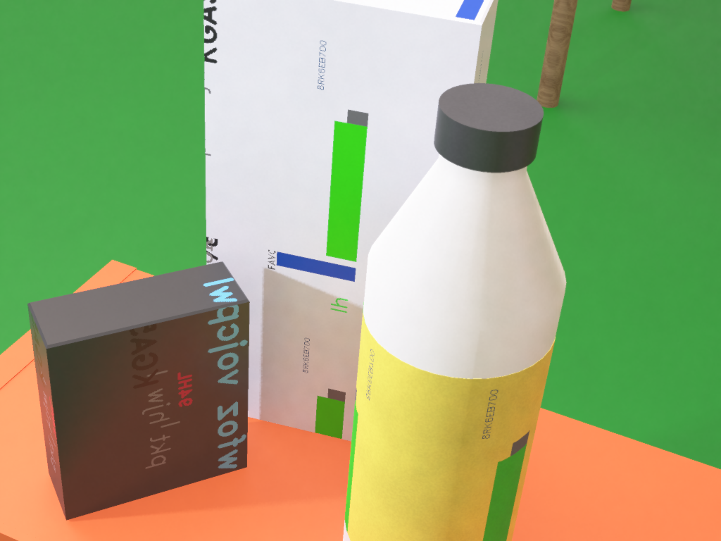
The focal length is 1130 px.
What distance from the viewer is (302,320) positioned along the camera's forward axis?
1.452 feet

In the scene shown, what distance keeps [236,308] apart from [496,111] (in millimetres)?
134

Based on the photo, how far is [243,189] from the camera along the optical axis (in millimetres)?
416

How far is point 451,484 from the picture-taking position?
0.36 m

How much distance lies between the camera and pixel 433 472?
36.2 cm

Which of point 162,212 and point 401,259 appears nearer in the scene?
point 401,259

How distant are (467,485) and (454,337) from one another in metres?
0.06

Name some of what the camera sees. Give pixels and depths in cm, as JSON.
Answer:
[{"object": "bottle", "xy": [456, 334], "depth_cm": 33.0}]

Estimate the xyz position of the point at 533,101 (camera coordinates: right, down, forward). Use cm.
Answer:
(5.0, -4.9, 32.6)

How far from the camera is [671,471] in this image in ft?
1.54

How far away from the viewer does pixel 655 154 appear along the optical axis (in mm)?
1360

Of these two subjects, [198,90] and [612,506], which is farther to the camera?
[198,90]

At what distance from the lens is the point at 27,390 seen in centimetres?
48.4

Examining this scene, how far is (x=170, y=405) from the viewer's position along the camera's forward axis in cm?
41.7

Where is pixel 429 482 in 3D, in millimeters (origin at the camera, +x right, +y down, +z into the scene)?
(22, 69, 365)

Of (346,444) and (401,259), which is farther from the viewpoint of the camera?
(346,444)

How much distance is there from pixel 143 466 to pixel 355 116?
15.6cm

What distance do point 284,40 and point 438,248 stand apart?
0.325ft
